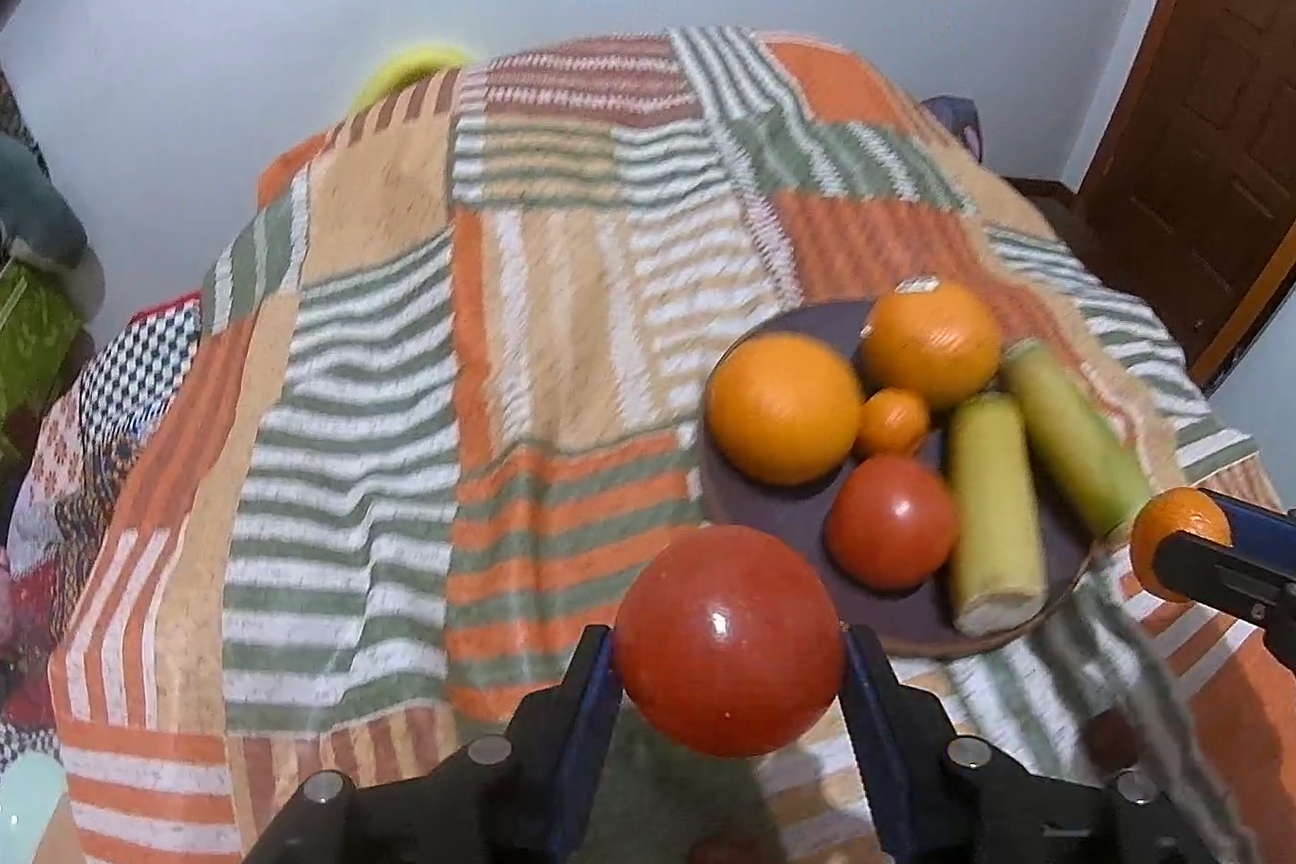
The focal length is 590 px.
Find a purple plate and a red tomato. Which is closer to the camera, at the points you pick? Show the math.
Purple plate: at (912, 623), depth ≈ 21.7 cm
Red tomato: at (728, 635), depth ≈ 9.7 cm
Depths: 9.7 < 21.7
Closer to the camera: red tomato
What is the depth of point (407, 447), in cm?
26.1
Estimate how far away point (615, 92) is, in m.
0.400
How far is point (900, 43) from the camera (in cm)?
112.7
